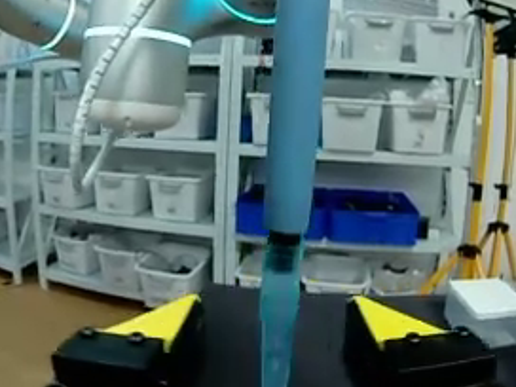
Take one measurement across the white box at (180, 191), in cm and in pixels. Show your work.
Real size ≈ 25.3 cm
Opposite edges: (180, 171), (180, 221)
Size in pixels = 221 − 171 = 50 px
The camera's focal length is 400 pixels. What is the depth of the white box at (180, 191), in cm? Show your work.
Distance from the camera = focal length × real size / size in pixels = 400 × 25.3 / 50 = 202.4 cm
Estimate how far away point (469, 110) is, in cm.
206.5
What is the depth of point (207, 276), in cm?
203.0
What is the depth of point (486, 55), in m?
1.590
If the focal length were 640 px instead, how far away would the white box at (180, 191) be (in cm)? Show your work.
Distance from the camera = focal length × real size / size in pixels = 640 × 25.3 / 50 = 323.8 cm
